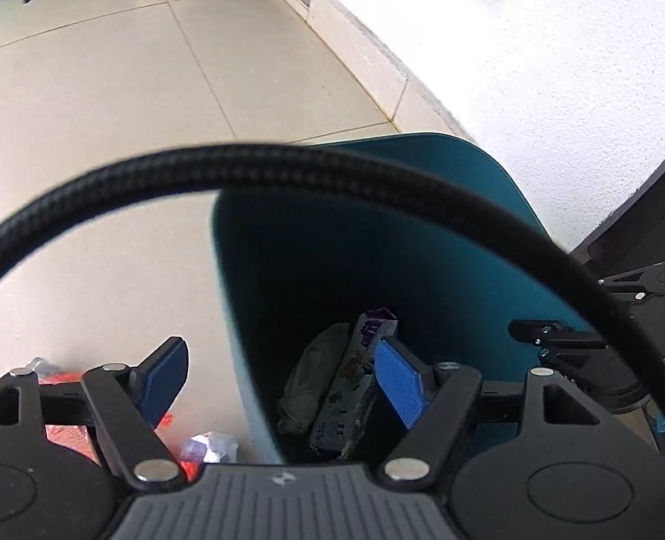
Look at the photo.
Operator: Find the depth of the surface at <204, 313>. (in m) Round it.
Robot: 0.48 m
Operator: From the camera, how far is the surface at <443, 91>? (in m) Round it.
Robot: 0.61 m
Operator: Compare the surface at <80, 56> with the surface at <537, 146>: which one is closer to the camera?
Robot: the surface at <537, 146>
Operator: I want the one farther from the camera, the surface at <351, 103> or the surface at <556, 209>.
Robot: the surface at <351, 103>
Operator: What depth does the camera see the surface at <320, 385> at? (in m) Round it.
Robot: 0.43 m
